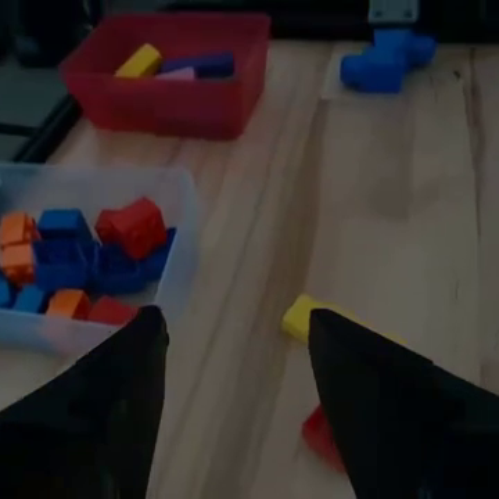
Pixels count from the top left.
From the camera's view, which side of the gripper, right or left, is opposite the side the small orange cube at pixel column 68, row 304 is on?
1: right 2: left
1
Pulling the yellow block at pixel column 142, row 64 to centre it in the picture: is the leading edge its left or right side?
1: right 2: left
1
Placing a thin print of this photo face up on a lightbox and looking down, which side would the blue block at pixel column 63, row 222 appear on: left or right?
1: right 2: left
2
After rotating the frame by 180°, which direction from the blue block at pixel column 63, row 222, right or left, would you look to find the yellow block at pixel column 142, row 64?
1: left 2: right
1
